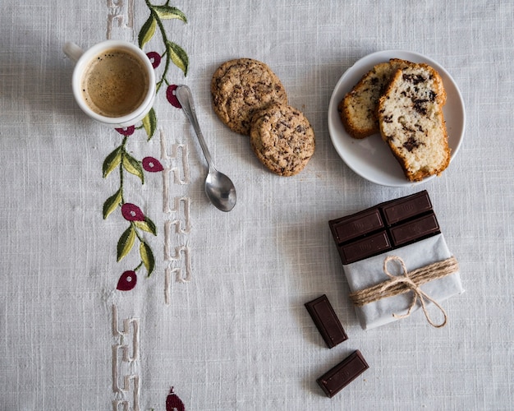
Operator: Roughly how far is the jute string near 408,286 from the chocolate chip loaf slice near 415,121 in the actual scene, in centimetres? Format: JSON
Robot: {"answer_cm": 13.8}
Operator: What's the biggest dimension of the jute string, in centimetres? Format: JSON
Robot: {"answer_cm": 9.4}
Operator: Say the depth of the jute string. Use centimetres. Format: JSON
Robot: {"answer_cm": 61.2}
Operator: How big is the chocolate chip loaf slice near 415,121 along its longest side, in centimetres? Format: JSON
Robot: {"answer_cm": 9.5}
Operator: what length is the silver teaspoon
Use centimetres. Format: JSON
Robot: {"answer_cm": 11.6}
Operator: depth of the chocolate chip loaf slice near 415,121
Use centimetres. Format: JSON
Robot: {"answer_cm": 61.5}
